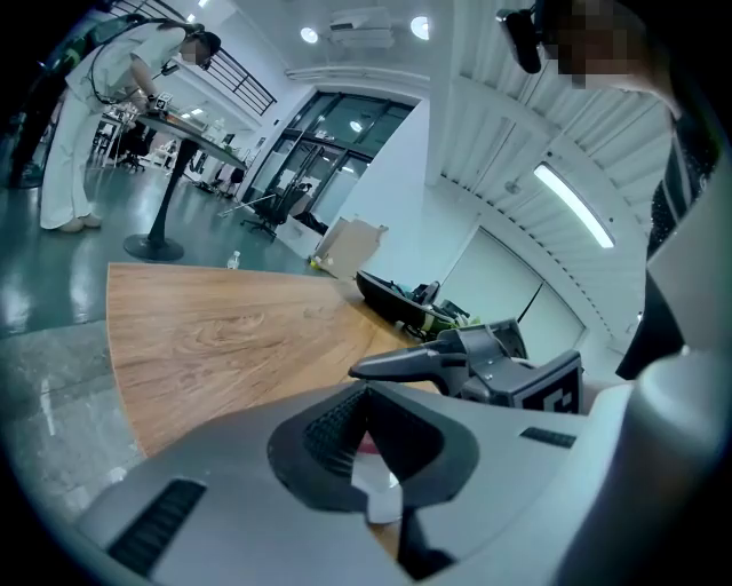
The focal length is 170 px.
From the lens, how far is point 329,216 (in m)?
3.68

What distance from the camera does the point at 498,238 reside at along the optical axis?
8.619 feet

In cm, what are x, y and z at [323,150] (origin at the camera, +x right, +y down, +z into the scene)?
(-108.1, -366.8, 358.1)

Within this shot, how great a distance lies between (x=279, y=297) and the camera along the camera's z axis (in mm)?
336

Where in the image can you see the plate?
(383, 474)

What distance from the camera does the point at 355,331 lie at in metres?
0.41

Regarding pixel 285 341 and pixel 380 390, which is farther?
pixel 285 341

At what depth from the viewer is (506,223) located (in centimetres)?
253.5

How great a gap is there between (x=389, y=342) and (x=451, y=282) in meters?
2.95

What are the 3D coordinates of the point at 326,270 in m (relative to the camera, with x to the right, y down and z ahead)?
(-0.738, -0.452, 3.193)

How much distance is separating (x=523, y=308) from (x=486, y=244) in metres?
1.48

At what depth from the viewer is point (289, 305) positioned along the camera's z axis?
0.34 m

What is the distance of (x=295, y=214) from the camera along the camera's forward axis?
10.819ft

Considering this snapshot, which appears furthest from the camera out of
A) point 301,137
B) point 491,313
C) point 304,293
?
point 301,137

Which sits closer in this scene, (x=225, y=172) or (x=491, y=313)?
(x=491, y=313)

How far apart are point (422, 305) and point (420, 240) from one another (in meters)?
2.64

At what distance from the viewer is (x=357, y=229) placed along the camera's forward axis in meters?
3.13

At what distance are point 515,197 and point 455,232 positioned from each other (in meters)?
1.15
